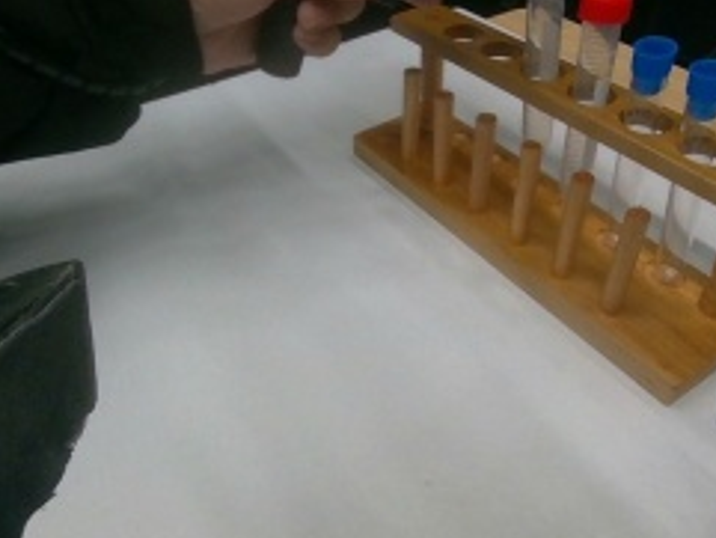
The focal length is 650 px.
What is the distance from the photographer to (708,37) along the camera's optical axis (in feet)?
4.638

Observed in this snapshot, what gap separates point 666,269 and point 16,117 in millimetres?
315

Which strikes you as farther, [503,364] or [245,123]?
[245,123]

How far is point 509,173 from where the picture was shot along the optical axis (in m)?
0.383

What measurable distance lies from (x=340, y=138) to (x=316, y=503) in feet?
0.860

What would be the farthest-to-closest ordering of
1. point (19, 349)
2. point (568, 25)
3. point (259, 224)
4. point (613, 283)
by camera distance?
point (568, 25), point (259, 224), point (613, 283), point (19, 349)

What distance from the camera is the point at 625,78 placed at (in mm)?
531

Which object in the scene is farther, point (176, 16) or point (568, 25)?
point (568, 25)

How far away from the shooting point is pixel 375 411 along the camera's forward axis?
281 mm

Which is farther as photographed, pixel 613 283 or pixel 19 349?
pixel 613 283

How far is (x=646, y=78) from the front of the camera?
26.4cm

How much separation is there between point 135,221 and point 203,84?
0.174m

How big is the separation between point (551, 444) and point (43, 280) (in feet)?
0.765

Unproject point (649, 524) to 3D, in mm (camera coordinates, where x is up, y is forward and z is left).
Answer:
(-94, 243, -107)

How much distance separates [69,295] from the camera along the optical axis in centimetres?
8.0

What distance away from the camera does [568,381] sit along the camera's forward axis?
29.0cm

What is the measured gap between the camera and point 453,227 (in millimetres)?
362

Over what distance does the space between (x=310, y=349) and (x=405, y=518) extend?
92 millimetres

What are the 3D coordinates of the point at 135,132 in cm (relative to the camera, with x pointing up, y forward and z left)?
(9.8, 45.6, 16.0)

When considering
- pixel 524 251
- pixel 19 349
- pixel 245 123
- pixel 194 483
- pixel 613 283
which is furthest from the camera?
pixel 245 123

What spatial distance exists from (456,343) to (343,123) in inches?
8.29

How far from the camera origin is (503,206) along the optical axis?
359 mm

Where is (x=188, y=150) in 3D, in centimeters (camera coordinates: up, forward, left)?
(8.1, 43.6, 11.6)
